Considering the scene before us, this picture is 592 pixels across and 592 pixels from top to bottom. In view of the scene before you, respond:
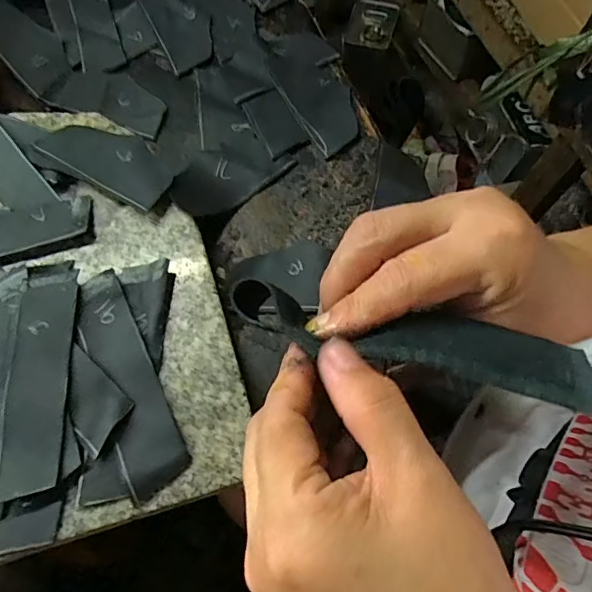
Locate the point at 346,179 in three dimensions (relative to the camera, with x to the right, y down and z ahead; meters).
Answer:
(0.034, -0.078, 0.334)

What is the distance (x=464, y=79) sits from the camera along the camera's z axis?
1.079m

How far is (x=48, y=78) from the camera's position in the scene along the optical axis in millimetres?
371

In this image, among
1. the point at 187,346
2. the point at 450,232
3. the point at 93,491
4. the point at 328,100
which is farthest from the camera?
the point at 328,100

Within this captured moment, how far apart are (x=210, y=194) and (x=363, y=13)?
107.8 cm

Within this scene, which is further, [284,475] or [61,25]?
[61,25]

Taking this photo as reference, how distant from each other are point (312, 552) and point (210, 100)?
0.313 meters

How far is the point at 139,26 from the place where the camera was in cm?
39.0

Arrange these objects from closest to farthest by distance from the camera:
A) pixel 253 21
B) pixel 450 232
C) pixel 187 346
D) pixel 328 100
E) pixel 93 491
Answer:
pixel 450 232
pixel 93 491
pixel 187 346
pixel 328 100
pixel 253 21

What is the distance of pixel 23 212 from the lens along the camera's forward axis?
30.0cm

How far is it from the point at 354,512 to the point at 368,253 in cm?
9.4

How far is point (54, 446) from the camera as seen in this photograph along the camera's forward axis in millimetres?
238

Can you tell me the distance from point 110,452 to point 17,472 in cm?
4.2

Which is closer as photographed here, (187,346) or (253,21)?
(187,346)

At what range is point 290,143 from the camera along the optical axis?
1.122 feet

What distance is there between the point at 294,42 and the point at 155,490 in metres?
0.332

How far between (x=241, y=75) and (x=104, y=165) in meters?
0.126

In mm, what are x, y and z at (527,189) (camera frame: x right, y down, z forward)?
(310, -142, 666)

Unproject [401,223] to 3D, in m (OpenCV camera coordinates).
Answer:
(0.041, -0.028, 0.193)

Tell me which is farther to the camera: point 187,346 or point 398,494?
point 187,346

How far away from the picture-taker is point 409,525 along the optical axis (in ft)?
0.479

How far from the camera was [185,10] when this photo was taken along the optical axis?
40.0 centimetres

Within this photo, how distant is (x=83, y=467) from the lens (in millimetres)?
235
